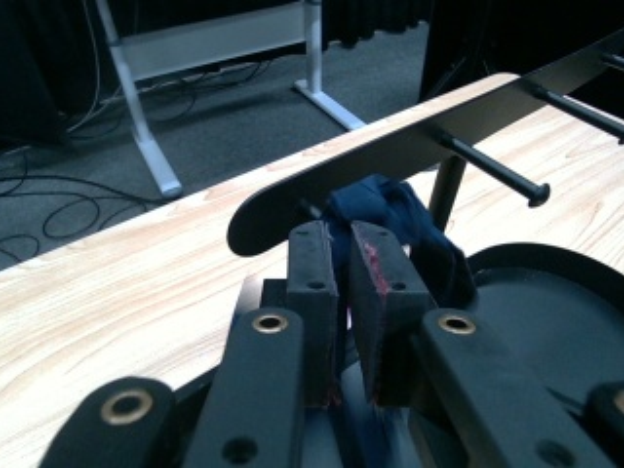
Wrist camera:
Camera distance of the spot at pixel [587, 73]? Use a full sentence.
From where the picture was taken, the spot at pixel [587, 73] is about 0.218 metres away.
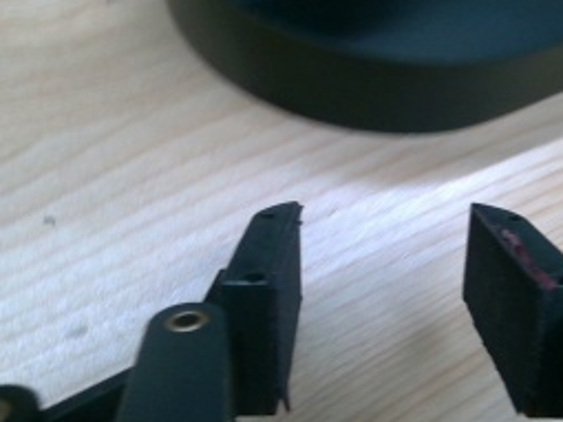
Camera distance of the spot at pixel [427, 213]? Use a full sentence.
From where the picture was taken, the spot at pixel [427, 213] is about 0.129 metres away.
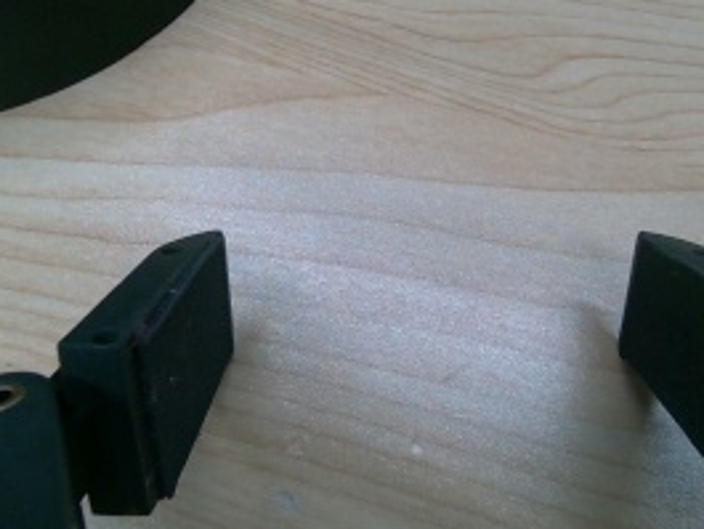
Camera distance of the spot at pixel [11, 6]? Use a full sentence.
From where the picture was taken, the spot at pixel [11, 6] is about 0.113 metres away.
